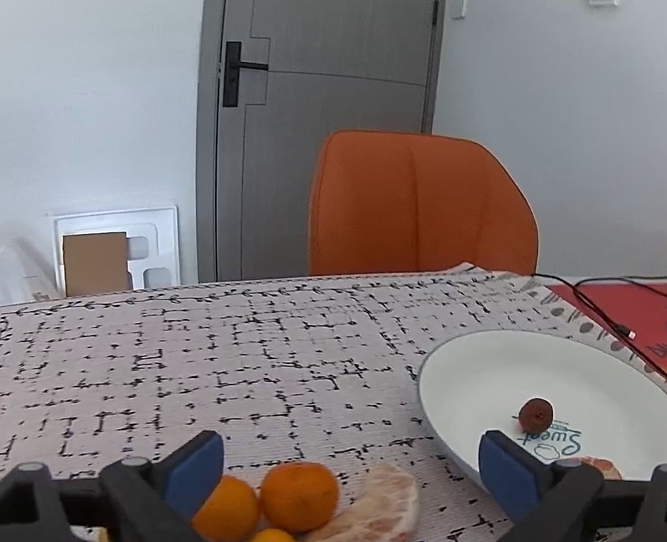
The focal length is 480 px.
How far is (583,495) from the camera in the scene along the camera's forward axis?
7.5cm

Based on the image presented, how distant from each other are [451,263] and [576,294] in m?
0.334

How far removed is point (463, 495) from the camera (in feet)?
0.823

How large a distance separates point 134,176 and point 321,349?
1.397 metres

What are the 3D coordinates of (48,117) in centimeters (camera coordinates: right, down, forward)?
(-98.6, -55.8, 137.3)

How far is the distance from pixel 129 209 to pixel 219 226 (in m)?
0.336

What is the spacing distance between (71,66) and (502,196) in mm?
1422

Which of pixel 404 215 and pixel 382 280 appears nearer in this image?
pixel 382 280

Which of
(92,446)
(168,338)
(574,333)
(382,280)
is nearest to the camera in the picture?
(92,446)

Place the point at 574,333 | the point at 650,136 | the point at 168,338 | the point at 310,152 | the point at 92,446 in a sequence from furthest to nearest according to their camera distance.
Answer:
the point at 310,152 → the point at 650,136 → the point at 574,333 → the point at 168,338 → the point at 92,446

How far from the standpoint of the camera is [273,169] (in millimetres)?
1684

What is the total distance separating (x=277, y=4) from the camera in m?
1.472

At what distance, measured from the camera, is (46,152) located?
1410mm

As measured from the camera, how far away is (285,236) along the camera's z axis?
5.827 feet

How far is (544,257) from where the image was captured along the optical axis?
48.76 inches

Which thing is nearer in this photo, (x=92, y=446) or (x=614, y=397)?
(x=92, y=446)

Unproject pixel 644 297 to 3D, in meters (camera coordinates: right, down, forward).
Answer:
(0.469, 0.028, 0.607)

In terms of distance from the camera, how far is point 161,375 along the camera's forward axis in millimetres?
349

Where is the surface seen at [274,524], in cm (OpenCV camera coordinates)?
(-3.1, 12.7, 21.4)

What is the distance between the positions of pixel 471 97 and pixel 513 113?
0.250 m

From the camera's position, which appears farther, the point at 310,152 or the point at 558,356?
the point at 310,152

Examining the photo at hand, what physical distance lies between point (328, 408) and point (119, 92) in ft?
4.950

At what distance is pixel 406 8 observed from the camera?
160.5 cm
